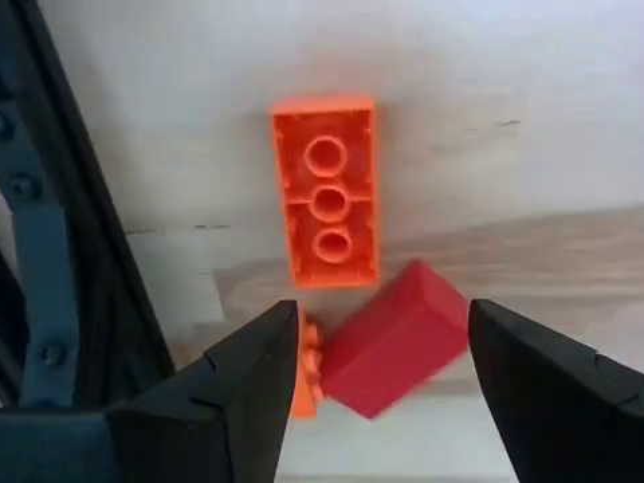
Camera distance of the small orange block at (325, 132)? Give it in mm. It's about 144 mm away.
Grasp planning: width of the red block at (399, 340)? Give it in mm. 39 mm wide.
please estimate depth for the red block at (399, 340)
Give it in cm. I'd estimate 16.7 cm.
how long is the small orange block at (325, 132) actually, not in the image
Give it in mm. I'd say 71 mm.
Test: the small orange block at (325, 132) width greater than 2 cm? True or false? True.
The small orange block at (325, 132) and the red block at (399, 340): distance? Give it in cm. Estimated: 8.2 cm.
